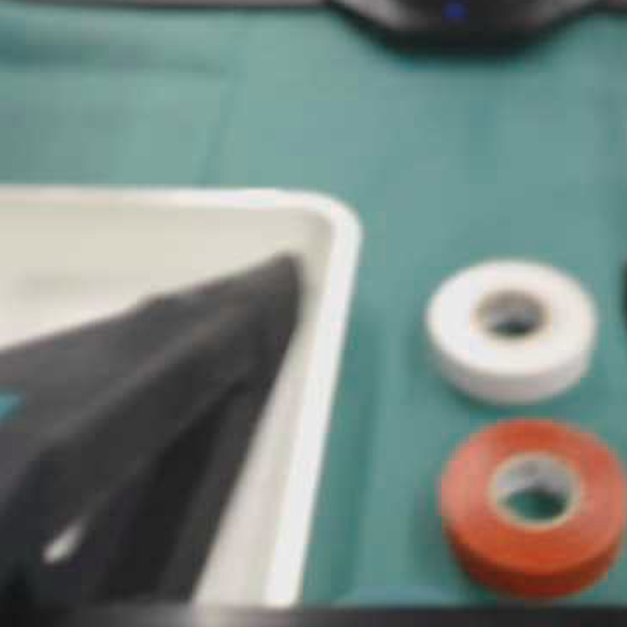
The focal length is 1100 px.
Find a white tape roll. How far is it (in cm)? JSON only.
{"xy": [510, 324], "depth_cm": 52.3}
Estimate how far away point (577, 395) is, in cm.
49.4
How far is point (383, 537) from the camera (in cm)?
43.4
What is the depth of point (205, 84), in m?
0.70
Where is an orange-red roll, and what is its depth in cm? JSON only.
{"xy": [522, 558], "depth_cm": 40.6}
